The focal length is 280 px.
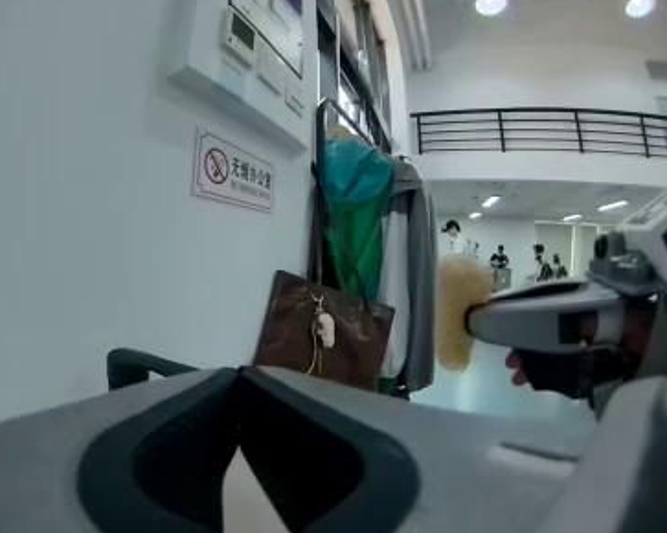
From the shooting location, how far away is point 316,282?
691mm

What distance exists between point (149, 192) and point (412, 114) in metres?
5.707

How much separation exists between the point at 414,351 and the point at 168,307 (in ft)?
2.426

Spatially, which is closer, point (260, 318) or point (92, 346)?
point (92, 346)

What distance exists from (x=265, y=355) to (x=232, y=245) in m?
0.267

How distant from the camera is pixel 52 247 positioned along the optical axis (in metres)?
0.186

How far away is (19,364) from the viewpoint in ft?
0.514

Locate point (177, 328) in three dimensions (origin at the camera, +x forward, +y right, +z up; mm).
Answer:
(378, -233, -102)

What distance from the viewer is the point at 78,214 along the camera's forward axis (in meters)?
0.210

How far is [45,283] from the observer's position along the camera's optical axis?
182 mm

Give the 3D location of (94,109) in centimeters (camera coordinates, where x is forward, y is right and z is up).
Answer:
(20.5, -26.0, 18.1)

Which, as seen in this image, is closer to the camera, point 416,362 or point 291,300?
point 291,300

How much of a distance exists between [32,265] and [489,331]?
1.292 feet

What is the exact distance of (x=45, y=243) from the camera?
178 mm

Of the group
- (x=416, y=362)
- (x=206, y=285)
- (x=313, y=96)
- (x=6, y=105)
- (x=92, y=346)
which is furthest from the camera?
(x=416, y=362)

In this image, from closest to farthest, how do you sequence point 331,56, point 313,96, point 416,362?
point 313,96, point 416,362, point 331,56

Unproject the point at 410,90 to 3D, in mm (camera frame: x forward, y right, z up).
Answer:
(4934, 1666, 3276)

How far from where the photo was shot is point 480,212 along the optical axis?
599.6 centimetres

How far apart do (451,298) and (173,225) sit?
0.355m

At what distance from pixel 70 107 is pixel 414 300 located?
910 mm

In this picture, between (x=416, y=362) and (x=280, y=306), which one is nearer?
(x=280, y=306)

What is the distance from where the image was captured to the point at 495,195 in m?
5.571

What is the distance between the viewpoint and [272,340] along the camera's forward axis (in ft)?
2.002
